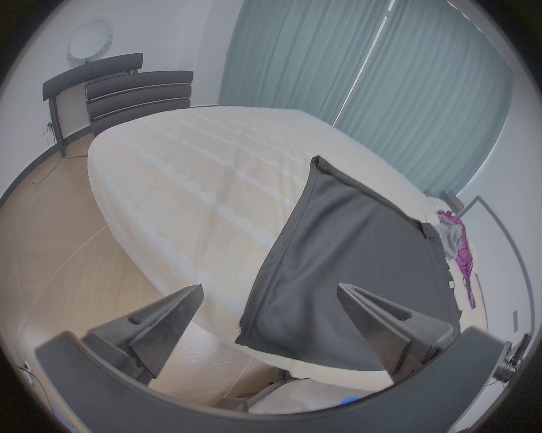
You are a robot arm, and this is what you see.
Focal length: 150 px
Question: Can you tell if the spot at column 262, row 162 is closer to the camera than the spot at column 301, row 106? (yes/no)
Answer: Yes.

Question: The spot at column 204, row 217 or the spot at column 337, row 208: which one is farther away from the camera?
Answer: The spot at column 337, row 208.

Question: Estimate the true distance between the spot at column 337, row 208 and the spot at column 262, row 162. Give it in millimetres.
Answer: 163 millimeters.

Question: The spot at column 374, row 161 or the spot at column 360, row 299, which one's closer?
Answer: The spot at column 360, row 299.

